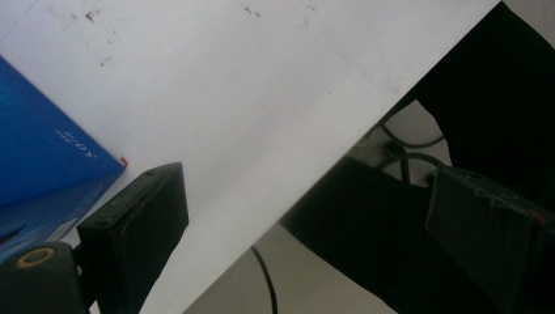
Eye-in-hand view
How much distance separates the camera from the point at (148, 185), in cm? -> About 8.6 cm.
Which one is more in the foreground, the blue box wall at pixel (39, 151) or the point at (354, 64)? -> The blue box wall at pixel (39, 151).
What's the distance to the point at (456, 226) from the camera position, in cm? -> About 8.0 cm.
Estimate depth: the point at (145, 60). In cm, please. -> About 26.4 cm.
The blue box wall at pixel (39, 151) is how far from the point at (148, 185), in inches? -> About 6.5 in.
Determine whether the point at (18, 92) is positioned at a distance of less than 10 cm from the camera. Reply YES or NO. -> NO.
